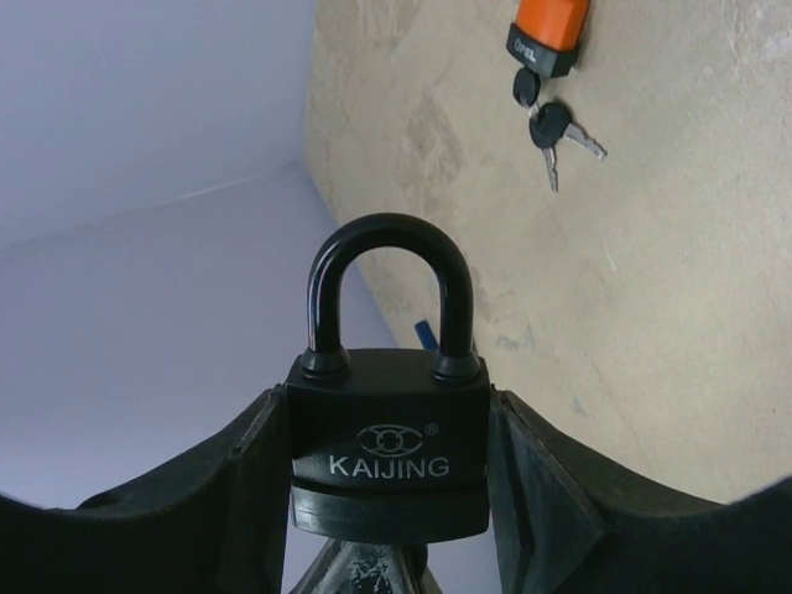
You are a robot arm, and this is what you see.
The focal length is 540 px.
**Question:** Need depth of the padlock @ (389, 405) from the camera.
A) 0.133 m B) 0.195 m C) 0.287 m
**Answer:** A

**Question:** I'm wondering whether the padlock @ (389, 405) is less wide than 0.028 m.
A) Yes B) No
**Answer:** B

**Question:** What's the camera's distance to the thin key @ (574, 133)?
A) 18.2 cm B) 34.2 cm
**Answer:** B

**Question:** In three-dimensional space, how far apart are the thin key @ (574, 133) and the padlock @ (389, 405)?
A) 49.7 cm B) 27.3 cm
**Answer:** B

